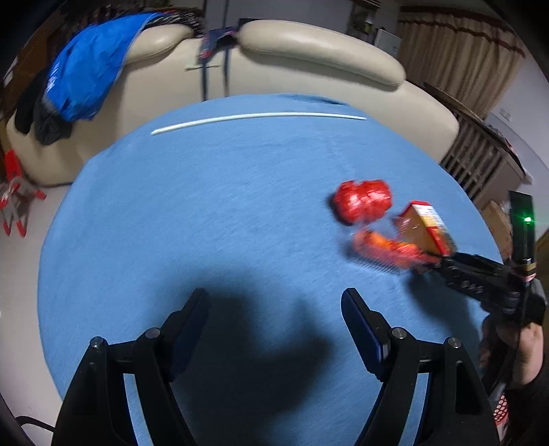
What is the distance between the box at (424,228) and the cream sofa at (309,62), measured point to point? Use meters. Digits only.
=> 0.557
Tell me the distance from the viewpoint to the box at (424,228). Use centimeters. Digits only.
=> 20.2
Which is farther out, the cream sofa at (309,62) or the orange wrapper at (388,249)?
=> cream sofa
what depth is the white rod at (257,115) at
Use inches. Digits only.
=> 15.6
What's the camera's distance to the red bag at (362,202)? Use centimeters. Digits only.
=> 21.9
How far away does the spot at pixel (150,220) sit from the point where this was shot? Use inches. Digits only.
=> 8.1
